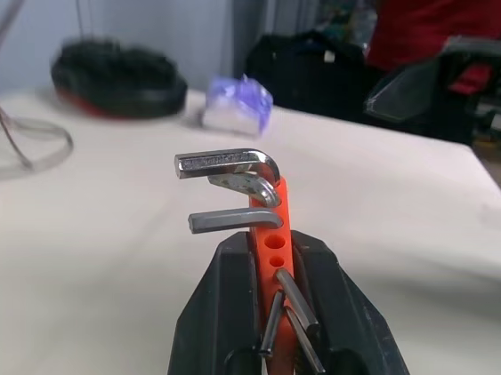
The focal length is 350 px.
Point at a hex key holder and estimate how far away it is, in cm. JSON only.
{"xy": [271, 251], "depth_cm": 7.8}
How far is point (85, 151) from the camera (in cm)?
44.1
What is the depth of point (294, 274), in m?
0.077
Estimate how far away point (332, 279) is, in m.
0.072
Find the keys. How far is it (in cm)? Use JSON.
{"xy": [224, 163], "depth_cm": 8.2}
